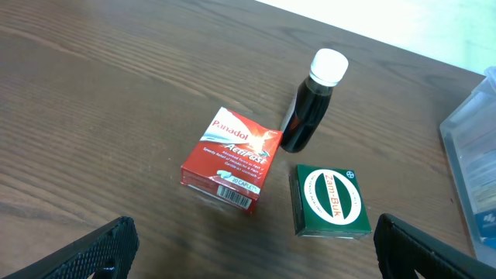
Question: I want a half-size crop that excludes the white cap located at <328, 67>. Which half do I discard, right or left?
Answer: right

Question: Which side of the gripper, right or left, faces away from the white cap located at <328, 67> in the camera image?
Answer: left

